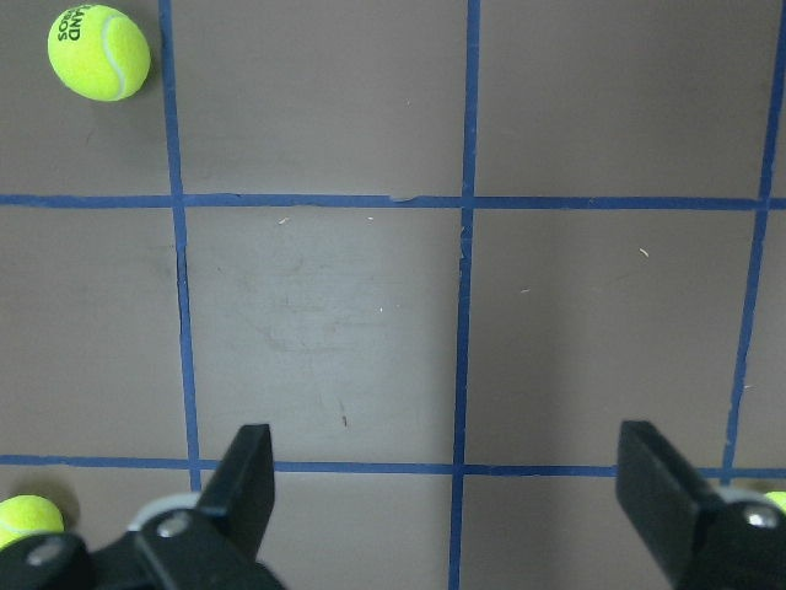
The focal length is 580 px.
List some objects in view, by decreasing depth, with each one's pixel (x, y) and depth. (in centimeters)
- yellow tennis ball: [21, 516]; 49.2 cm
- yellow tennis ball: [98, 53]; 40.1 cm

